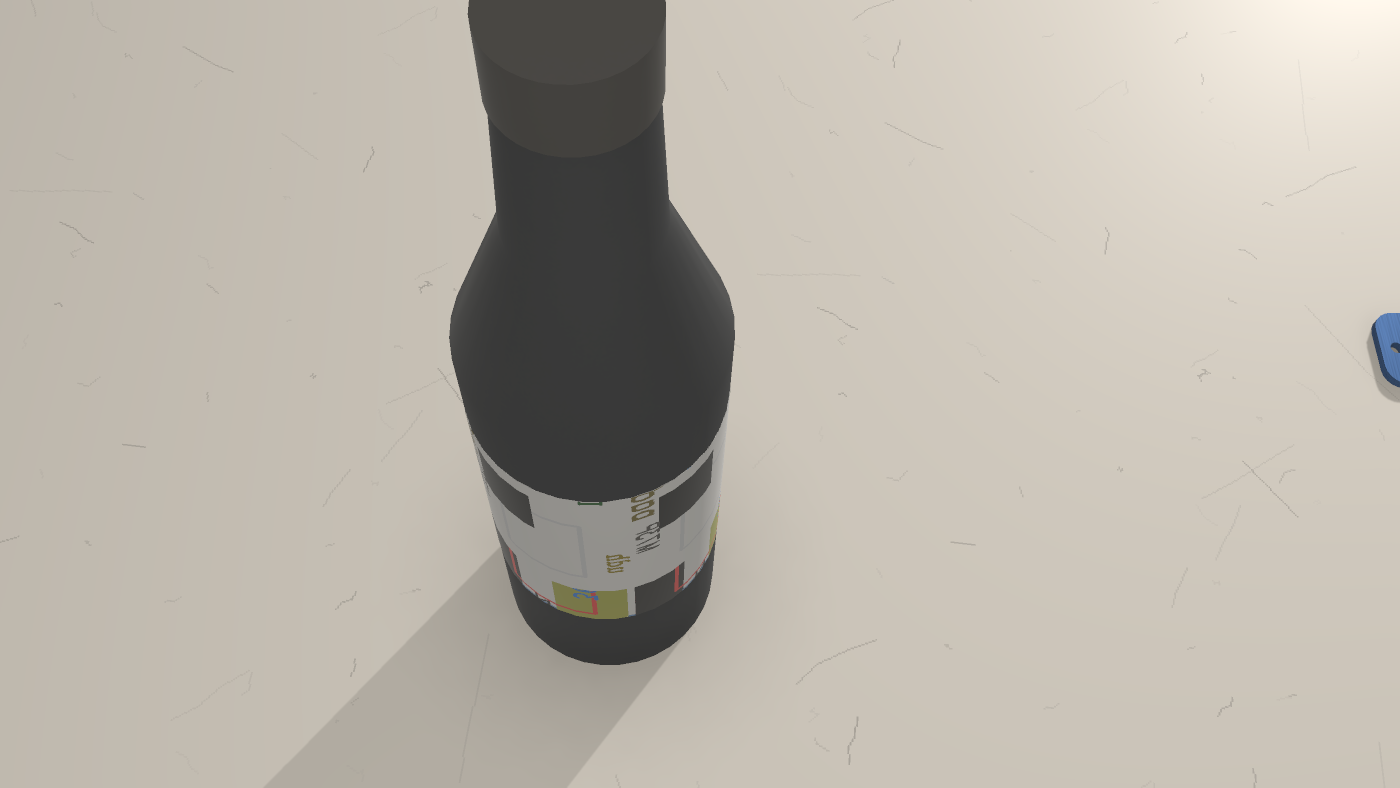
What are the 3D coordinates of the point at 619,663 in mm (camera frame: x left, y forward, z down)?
(23, 398, 77)

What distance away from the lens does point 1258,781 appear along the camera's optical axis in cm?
38.8

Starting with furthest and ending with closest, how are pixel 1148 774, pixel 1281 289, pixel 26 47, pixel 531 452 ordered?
pixel 26 47
pixel 1281 289
pixel 1148 774
pixel 531 452

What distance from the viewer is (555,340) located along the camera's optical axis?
10.17 inches

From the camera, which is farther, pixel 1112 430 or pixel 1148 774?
pixel 1112 430

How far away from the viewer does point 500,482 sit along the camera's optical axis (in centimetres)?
30.9

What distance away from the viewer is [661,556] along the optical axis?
0.336 meters

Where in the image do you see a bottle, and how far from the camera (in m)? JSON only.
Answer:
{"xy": [592, 334], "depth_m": 0.257}

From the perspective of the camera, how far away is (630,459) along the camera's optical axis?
0.282 m

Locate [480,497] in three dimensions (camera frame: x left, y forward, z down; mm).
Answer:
(67, 423, 32)

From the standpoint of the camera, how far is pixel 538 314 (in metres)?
0.256

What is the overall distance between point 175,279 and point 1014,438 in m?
0.278

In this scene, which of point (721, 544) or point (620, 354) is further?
point (721, 544)

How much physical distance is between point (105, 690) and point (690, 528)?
18.3 cm

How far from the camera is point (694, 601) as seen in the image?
1.272 ft

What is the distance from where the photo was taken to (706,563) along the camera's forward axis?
37.5 centimetres

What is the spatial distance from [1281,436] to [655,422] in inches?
9.99

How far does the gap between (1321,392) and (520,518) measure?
276mm
